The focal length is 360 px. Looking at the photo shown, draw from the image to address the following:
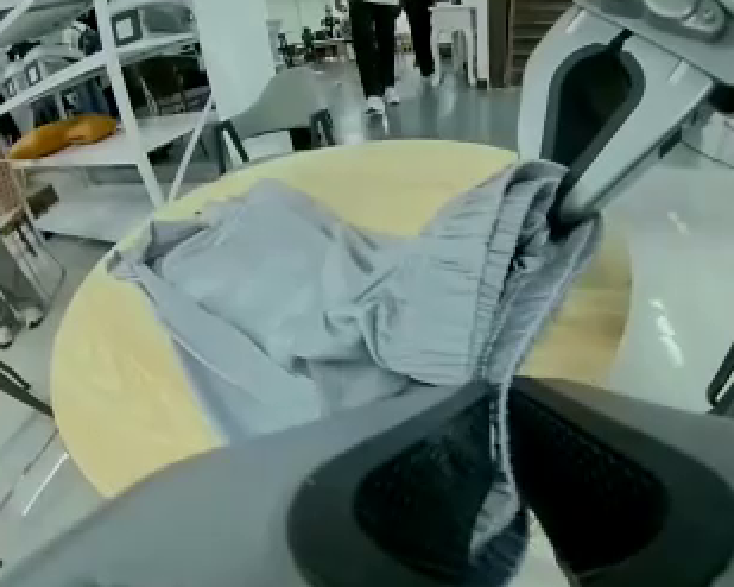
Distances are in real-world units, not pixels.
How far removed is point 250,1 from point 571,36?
5.932 feet

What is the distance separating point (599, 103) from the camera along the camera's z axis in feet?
0.468

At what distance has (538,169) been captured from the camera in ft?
0.462

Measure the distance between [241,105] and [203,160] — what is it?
2.962 ft

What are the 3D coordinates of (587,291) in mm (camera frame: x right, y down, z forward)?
(165, 5, 238)

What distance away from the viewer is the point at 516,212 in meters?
0.135

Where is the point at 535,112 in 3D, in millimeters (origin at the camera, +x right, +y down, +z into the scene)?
(81, -90, 148)

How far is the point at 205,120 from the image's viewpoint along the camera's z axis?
5.289ft

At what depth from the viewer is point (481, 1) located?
2.231 m

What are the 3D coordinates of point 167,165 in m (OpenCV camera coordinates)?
(-1.480, -0.829, 2.480)

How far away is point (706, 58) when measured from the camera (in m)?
0.080

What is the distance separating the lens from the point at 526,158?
6.17 inches

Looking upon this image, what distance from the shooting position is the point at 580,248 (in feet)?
0.466

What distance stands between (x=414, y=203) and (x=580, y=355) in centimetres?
28.5

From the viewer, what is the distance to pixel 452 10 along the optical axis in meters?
2.445

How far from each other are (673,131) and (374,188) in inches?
15.96

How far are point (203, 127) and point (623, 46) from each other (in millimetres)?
1883
